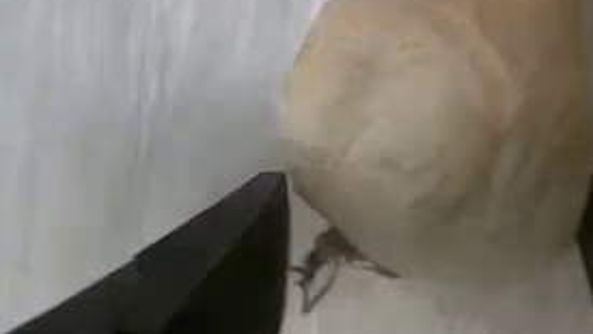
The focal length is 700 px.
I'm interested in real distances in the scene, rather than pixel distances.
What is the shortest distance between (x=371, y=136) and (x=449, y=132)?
1.0 cm

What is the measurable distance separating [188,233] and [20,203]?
0.236 feet

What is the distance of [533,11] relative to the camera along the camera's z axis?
9.4cm

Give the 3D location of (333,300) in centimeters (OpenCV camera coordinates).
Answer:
(0.7, 2.4, 13.2)

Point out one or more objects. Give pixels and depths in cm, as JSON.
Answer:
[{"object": "pale garlic bulb", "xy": [449, 132], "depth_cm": 8.8}]

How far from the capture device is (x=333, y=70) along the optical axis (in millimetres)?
95

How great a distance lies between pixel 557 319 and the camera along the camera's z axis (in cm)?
12.3

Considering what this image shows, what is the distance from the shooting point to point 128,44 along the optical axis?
0.13 metres

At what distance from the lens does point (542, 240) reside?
3.88 inches

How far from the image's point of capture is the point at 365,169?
0.09 m

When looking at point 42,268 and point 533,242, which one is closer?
point 533,242

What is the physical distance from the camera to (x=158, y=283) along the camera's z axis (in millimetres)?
73

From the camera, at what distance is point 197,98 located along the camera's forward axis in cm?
13.2

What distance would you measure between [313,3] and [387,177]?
4.6 cm

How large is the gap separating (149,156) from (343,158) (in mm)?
54

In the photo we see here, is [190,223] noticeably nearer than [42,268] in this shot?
Yes

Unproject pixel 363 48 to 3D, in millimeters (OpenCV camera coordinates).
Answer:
(9, -16, 93)
